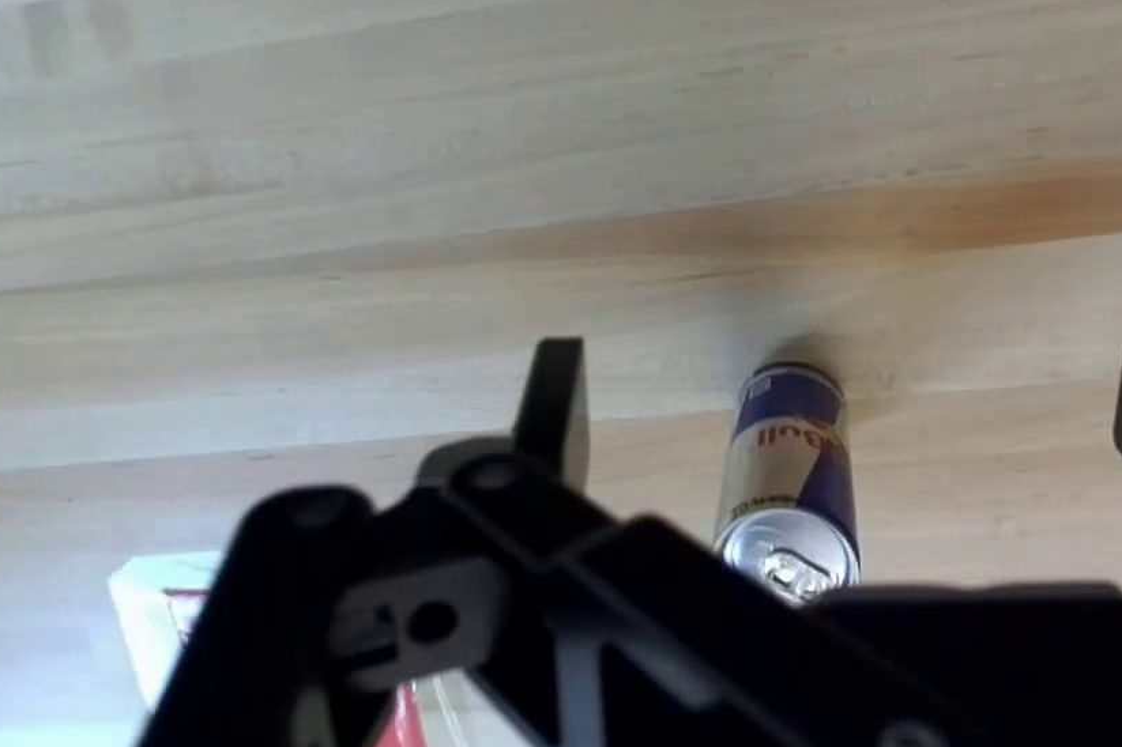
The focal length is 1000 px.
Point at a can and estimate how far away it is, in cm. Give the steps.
Pixel: (789, 457)
Opposite edges: (722, 487), (852, 475)
Apparent size = √((852 - 722)² + (487 - 475)²) = 131 px
Physical size ≈ 5.3 cm
Depth = focal length × physical size / apparent size = 1000 × 5.3 / 131 = 40.5 cm
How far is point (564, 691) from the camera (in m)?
0.101
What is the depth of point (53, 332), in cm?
52.5
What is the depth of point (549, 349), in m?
0.152
